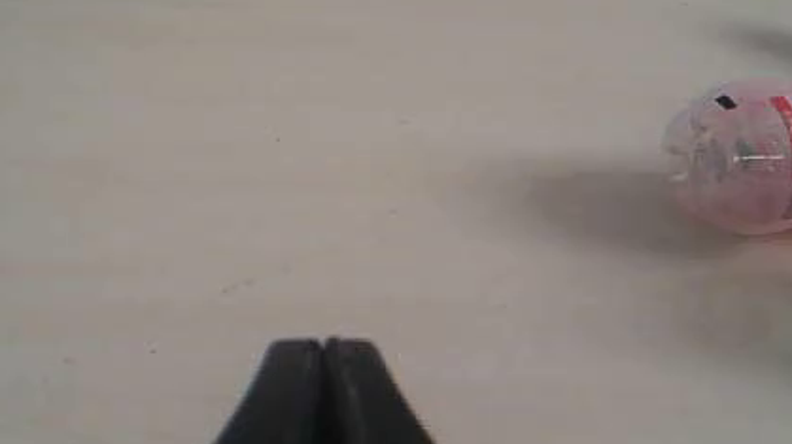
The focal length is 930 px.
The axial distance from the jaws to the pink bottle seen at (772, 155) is two hundred fifty-six millimetres.
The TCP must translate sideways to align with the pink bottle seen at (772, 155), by one hundred eighty-one millimetres right.
